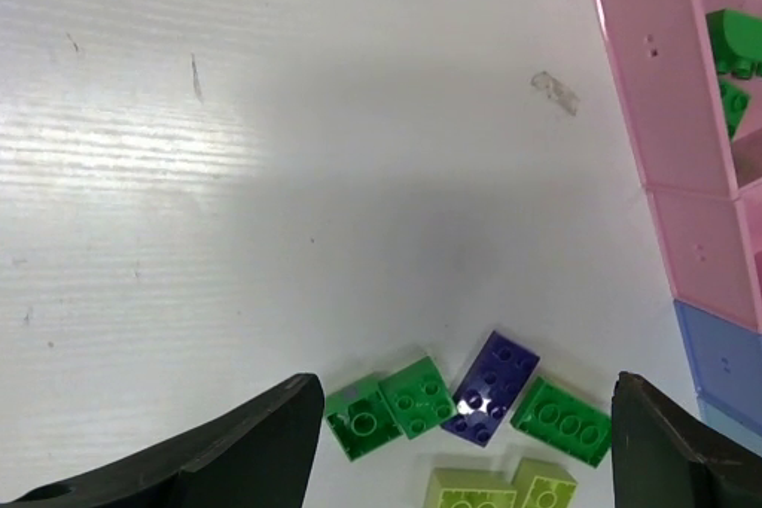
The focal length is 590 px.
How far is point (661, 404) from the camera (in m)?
0.121
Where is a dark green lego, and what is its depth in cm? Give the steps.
Location: (417, 395)
Endpoints: (402, 369), (434, 425)
Size in the image = √((434 − 402)² + (425 − 369)²) = 64 px
True size ≈ 3.5 cm
Depth = focal length × true size ÷ size in the image = 590 × 3.5 ÷ 64 = 32.3 cm
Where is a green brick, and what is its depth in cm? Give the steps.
Location: (549, 416)
Endpoints: (552, 446), (580, 400)
Size in the image = √((580 − 552)² + (446 − 400)²) = 54 px
True size ≈ 3.1 cm
Depth = focal length × true size ÷ size in the image = 590 × 3.1 ÷ 54 = 33.9 cm
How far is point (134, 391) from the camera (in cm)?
28.6
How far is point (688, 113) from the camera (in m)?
0.272
